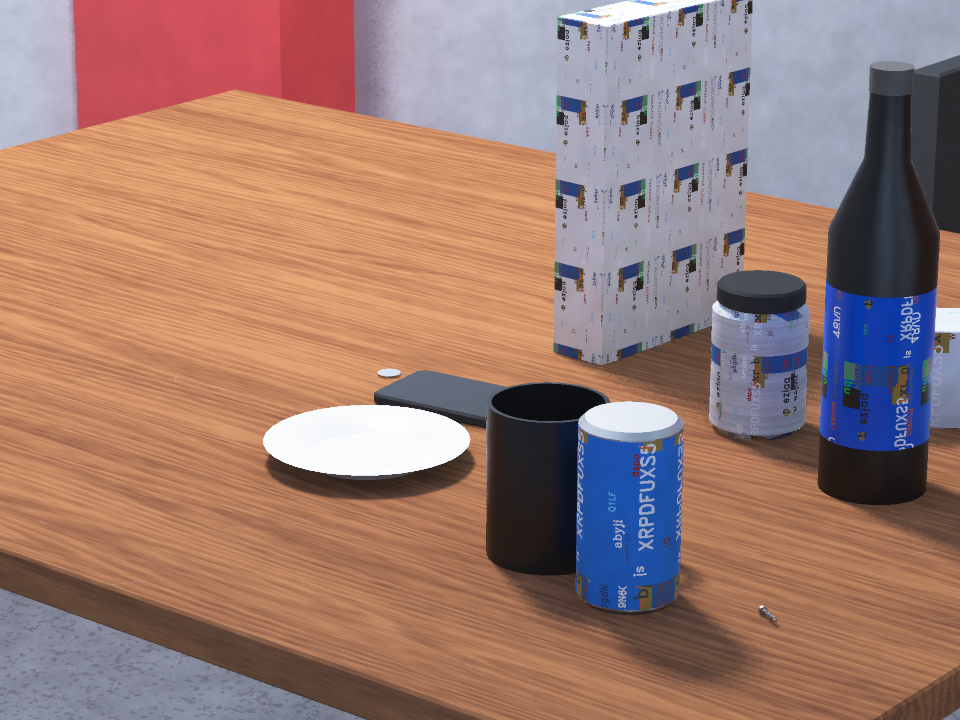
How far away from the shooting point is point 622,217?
90.71 inches

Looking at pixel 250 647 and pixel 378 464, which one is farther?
pixel 378 464

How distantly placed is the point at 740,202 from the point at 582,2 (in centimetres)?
260.9

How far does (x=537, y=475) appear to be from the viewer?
1898mm

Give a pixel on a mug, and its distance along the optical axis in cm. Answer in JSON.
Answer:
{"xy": [534, 475], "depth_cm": 189.8}

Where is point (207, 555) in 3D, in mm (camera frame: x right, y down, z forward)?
(-180, 129, 1949)

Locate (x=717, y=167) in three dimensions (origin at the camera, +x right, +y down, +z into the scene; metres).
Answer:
(0.192, -0.155, 2.383)

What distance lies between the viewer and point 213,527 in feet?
6.551

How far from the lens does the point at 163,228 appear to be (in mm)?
2697

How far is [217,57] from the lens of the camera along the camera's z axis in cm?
449.1

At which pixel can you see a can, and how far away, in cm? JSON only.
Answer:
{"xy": [629, 507], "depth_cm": 183.1}

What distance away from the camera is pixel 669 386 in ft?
7.480

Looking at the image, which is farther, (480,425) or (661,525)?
(480,425)

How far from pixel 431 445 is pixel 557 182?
286mm

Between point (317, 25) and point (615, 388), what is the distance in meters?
2.274

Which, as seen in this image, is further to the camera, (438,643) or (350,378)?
(350,378)

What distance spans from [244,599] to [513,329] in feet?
1.940

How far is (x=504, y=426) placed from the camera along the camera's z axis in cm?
189.9

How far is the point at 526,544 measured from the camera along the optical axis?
1915 mm
